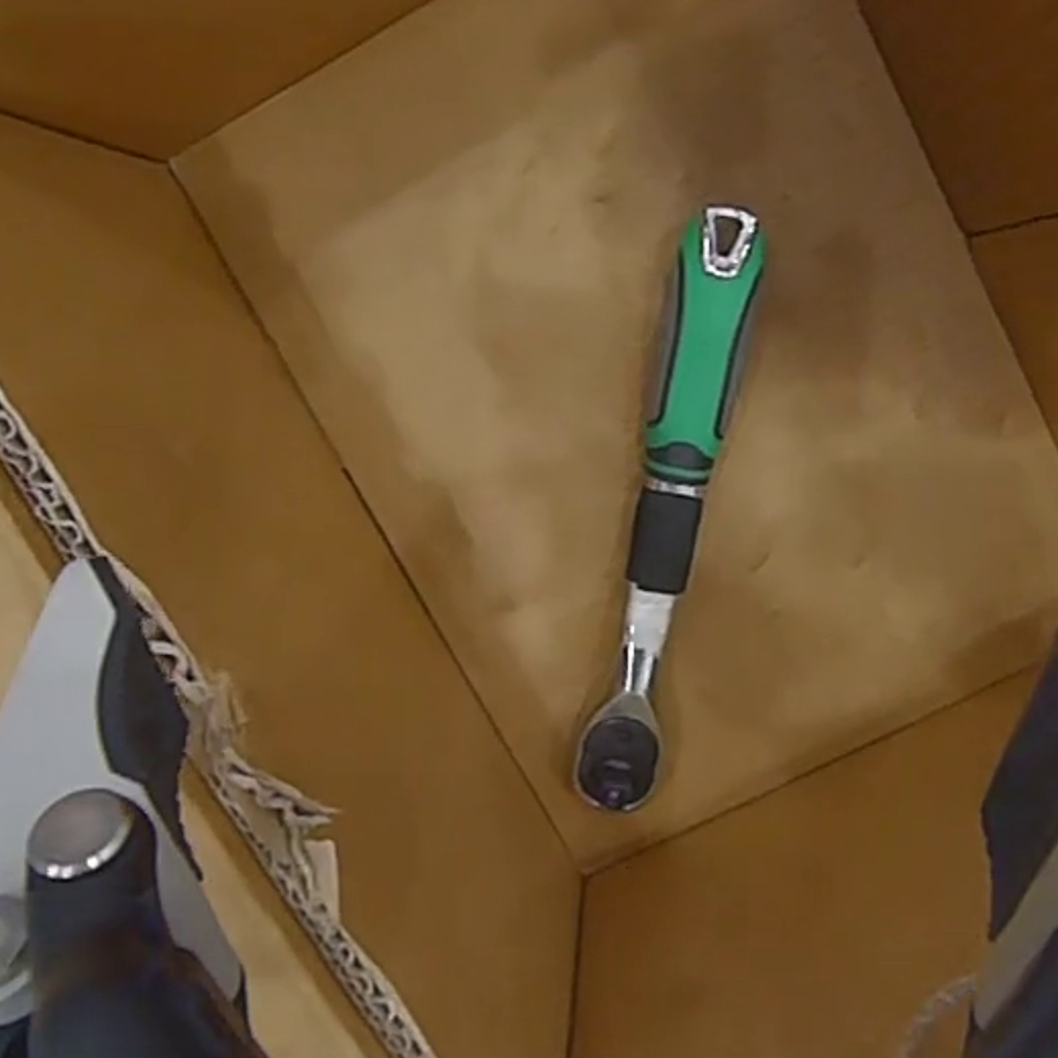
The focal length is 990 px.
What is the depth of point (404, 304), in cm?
32.6
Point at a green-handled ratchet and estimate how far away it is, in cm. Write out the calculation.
Position in the image: (714, 282)
Opposite edges: (609, 810), (729, 207)
Apparent size = sqrt((729 - 609)**2 + (810 - 207)**2) = 615 px
Physical size ~ 19.8 cm
Depth = focal length * physical size / apparent size = 990 * 19.8 / 615 = 31.9 cm
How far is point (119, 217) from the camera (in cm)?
26.9
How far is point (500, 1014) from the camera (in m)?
0.249
